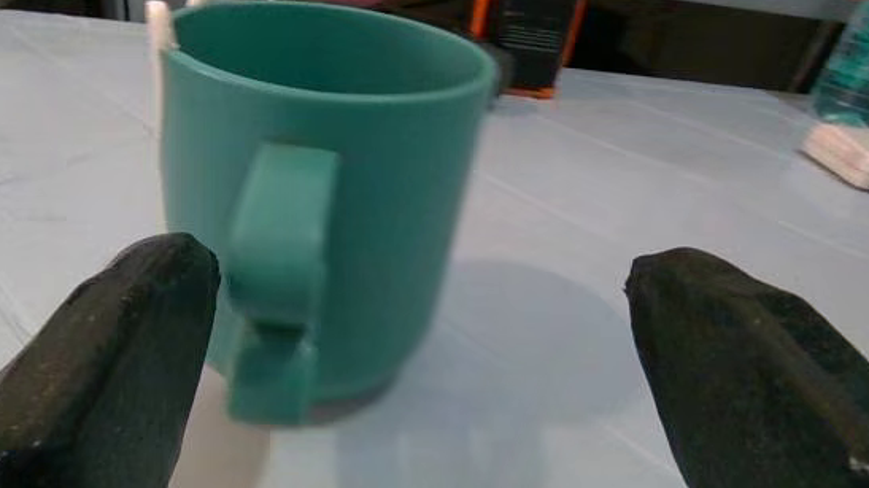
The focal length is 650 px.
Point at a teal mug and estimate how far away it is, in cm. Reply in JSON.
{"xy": [320, 131], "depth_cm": 12.8}
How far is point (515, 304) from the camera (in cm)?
24.0
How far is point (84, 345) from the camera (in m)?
0.065
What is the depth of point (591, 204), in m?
0.326
